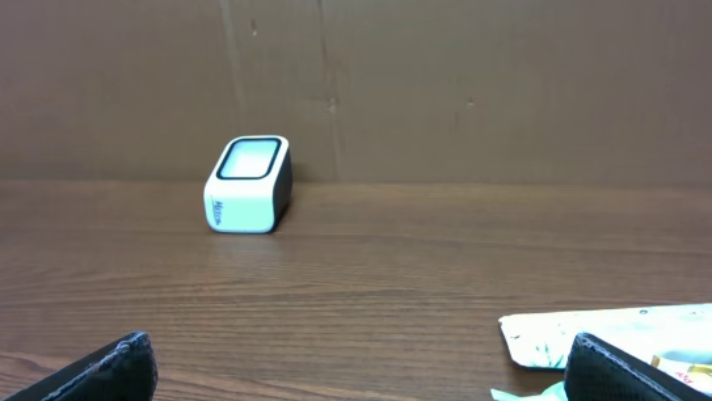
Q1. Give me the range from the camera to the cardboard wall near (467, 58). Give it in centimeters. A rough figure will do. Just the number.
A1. 55

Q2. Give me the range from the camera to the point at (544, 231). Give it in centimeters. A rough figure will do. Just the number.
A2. 49

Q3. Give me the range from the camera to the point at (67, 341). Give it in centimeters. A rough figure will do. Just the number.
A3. 38

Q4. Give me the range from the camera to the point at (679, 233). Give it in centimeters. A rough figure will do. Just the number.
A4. 46

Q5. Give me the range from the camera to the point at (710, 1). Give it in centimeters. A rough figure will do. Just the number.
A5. 47

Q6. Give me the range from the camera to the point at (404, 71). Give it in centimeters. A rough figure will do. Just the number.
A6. 57

